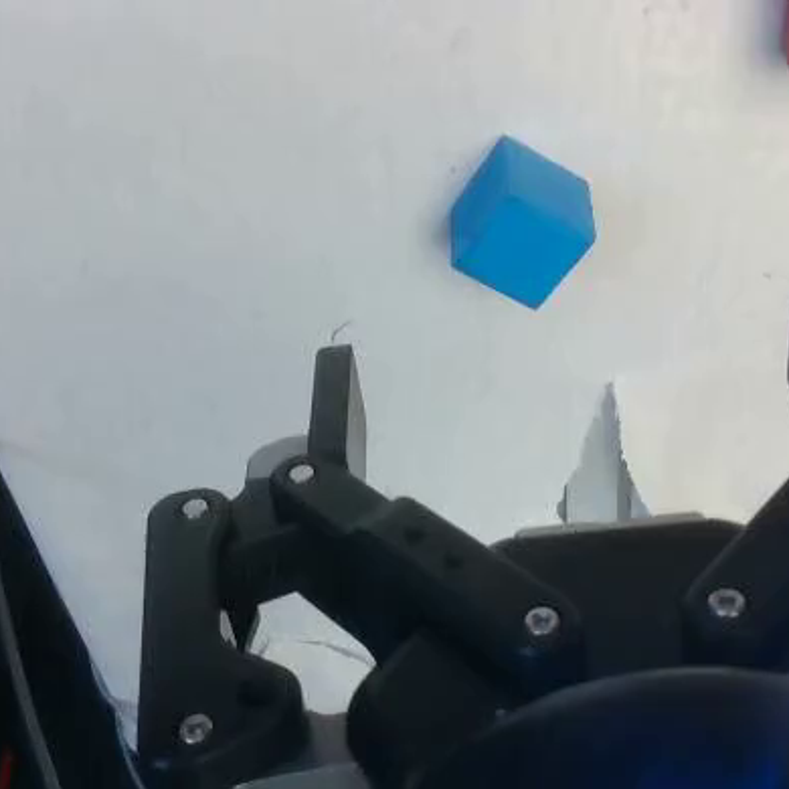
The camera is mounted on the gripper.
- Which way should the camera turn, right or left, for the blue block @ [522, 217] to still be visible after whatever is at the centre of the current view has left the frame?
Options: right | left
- right
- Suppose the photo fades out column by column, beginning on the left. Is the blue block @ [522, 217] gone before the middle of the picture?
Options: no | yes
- no
